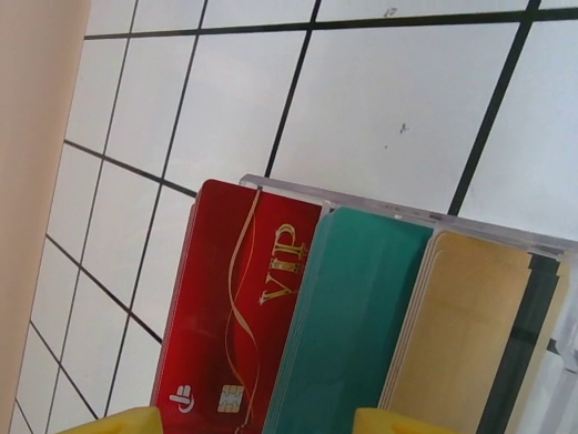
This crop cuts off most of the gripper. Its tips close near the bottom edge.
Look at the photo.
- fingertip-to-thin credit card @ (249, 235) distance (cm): 7.0
